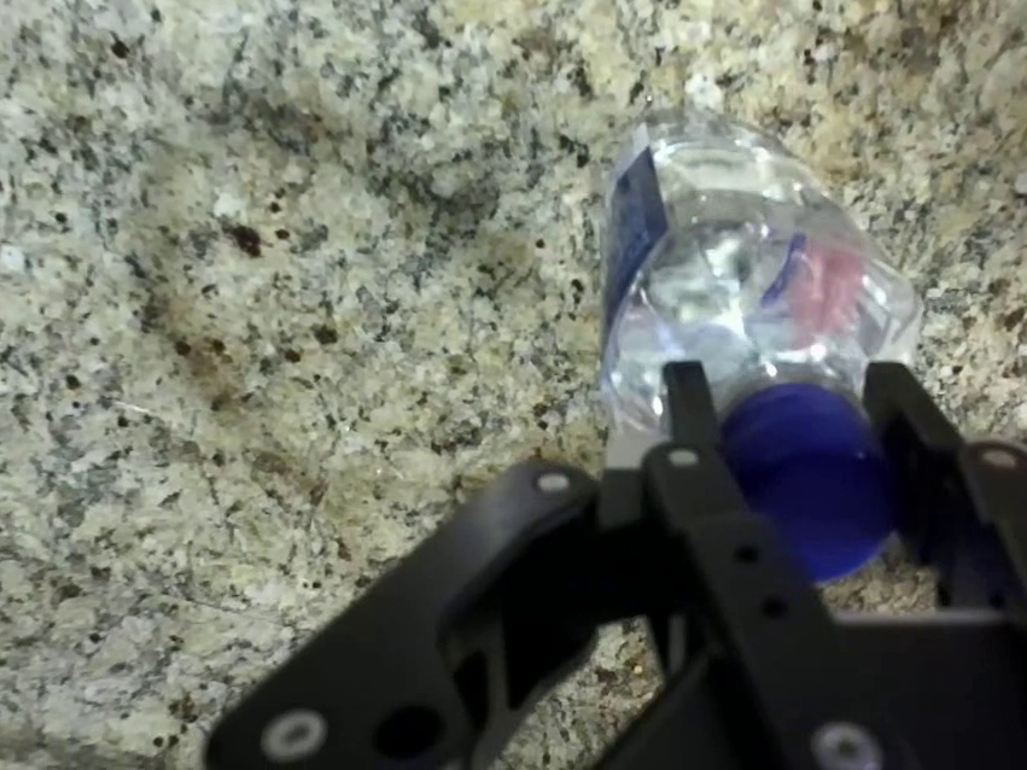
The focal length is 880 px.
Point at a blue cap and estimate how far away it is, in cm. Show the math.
Location: (806, 464)
Endpoints: (769, 389), (862, 565)
Size in pixels = sqrt((862 - 769)^2 + (565 - 389)^2) = 199 px
Real size: about 3.3 cm
Depth = focal length * real size / size in pixels = 880 * 3.3 / 199 = 14.6 cm
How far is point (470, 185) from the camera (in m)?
0.298
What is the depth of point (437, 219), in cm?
30.2
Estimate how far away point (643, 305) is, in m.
0.180
